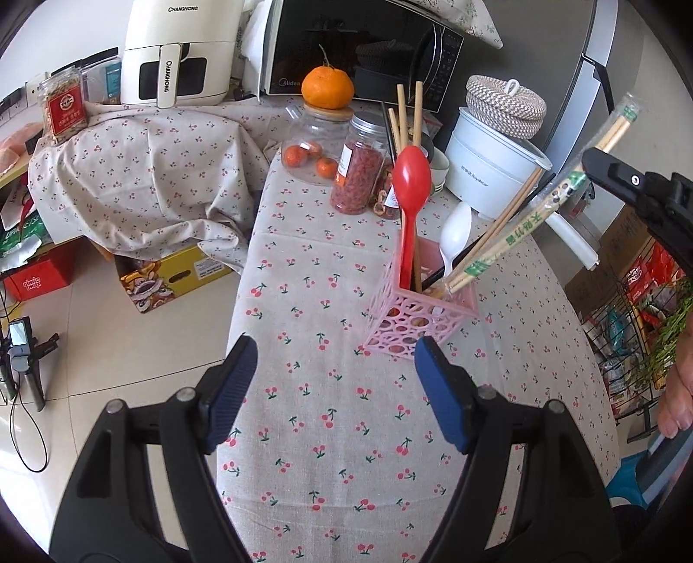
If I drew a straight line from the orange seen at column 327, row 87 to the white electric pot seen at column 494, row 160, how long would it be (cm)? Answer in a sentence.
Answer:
The orange seen at column 327, row 87 and the white electric pot seen at column 494, row 160 are 32 centimetres apart.
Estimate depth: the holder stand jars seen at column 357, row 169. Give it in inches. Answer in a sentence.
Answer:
The estimated depth of the holder stand jars seen at column 357, row 169 from the camera is 13 inches.
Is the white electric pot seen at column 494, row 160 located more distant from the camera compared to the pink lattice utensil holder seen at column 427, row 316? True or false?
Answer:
true
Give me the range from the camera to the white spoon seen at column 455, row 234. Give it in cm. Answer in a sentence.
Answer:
The range from the camera to the white spoon seen at column 455, row 234 is 21 centimetres.
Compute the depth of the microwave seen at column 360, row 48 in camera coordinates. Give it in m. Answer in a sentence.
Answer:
The microwave seen at column 360, row 48 lies at roughly 0.38 metres from the camera.
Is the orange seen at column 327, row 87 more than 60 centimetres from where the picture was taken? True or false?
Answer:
false
